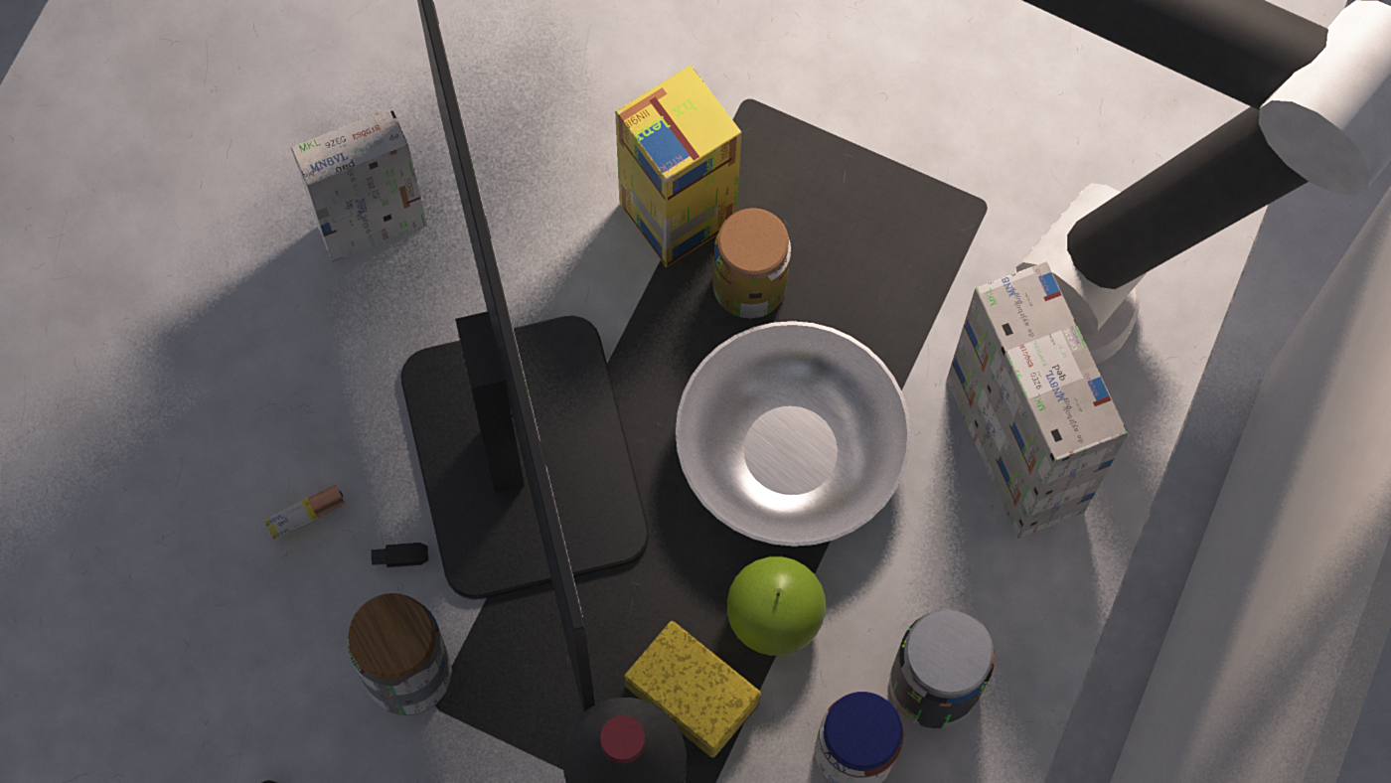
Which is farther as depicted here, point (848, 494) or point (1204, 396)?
point (1204, 396)

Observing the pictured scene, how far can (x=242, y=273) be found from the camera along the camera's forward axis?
2.214 metres

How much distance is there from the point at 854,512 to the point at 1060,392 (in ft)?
0.792

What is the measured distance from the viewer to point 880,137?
226.0 cm

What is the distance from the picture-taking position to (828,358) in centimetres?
216.6

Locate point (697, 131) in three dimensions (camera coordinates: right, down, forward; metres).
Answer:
(0.002, -0.204, 2.052)

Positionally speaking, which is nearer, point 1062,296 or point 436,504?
point 1062,296

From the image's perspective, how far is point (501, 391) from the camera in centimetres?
191.2

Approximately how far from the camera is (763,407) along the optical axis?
2176mm

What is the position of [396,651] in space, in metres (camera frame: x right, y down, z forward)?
(-0.225, 0.196, 1.971)

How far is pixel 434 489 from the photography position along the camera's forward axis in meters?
2.145

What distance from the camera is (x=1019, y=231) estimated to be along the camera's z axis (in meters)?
2.233

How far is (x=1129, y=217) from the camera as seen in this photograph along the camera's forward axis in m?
1.931

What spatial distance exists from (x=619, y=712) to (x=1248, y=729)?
0.535 m

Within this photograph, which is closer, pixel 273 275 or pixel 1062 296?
pixel 1062 296

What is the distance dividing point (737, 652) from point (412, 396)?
34.3 cm

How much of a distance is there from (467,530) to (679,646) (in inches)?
8.02

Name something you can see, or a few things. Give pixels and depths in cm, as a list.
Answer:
- sponge [693,689]: 206.3 cm
